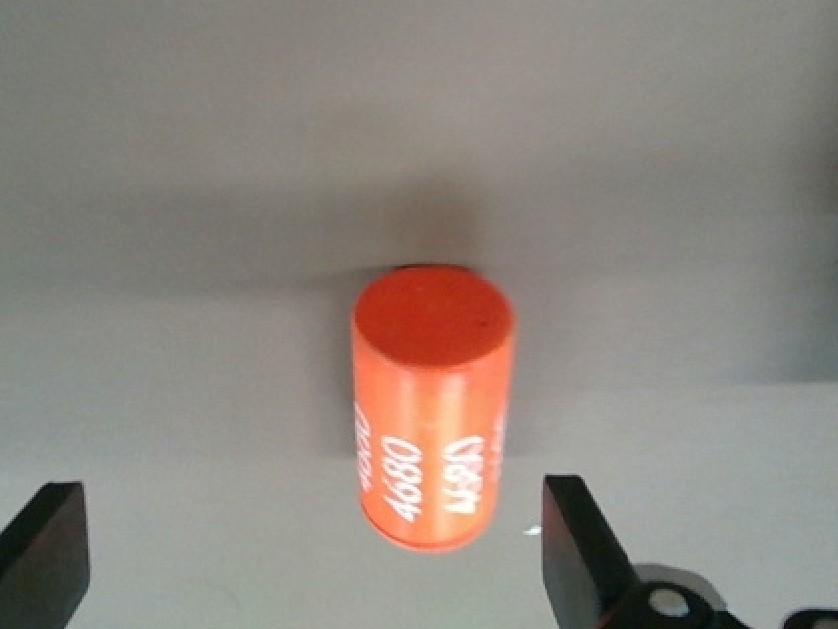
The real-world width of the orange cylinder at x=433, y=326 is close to four centimetres.
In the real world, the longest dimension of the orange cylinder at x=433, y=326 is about nine centimetres.
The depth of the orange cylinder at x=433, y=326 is twenty-two centimetres.
